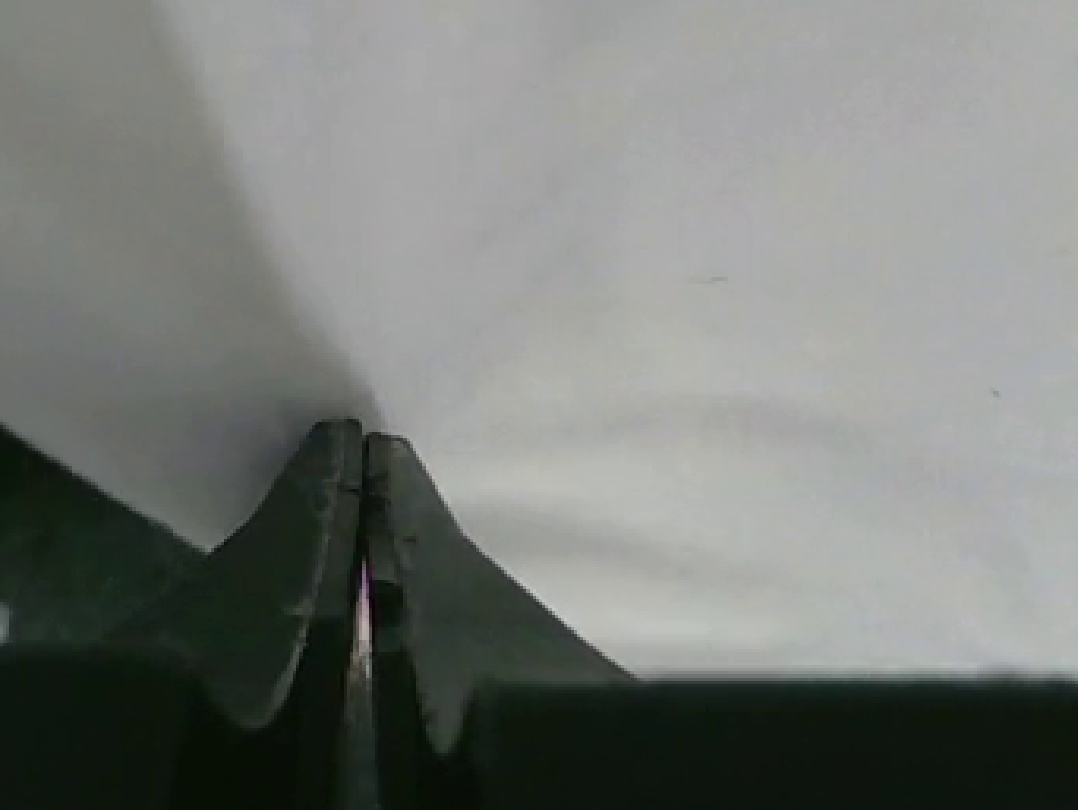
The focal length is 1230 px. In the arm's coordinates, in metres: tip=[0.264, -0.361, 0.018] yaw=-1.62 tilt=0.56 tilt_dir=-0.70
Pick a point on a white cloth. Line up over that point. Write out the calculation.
White cloth: pixel (505, 1)
Spot straight below the gripper: (355, 457)
Offset right in the image ≈ 0.015 m
Offset up in the image ≈ 0.055 m
Image right, in the arm's axes = (cos(yaw), sin(yaw)) = (cos(-1.62), sin(-1.62)) = (-0.049, -0.999)
Image up, in the arm's axes = (-sin(yaw), cos(yaw)) = (0.999, -0.049)
Move = offset right · image right + offset up · image up = 0.015 · (-0.049, -0.999) + 0.055 · (0.999, -0.049) = (0.054, -0.018) m
Target = tip + move = (0.264, -0.361) + (0.054, -0.018) = (0.318, -0.379) m
Distance to move = √(0.054² + (-0.018)²) = 0.057 m
Lined up before moving (within 0.02 m)? 0.057 ≥ 0.02, so no
